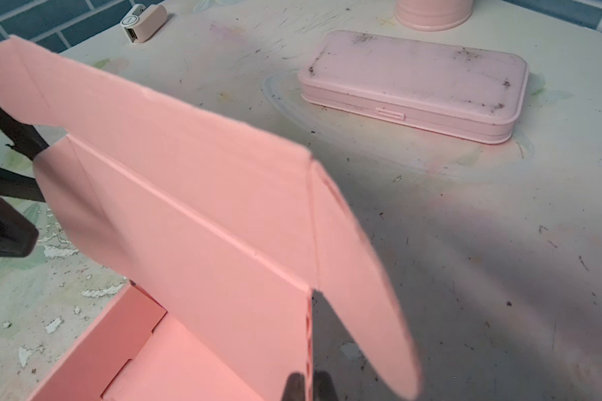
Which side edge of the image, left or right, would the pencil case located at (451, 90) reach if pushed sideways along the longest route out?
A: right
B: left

B

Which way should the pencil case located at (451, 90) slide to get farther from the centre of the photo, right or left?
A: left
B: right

B

